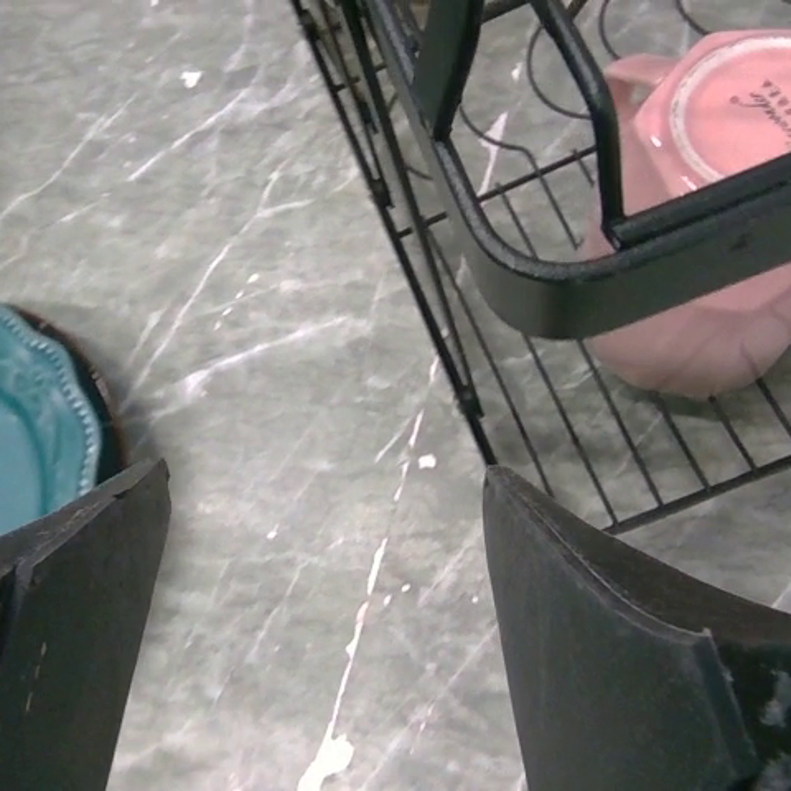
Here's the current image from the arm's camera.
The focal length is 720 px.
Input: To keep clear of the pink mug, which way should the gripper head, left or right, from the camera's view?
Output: Left.
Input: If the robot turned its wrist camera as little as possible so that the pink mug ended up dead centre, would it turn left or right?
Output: Right.
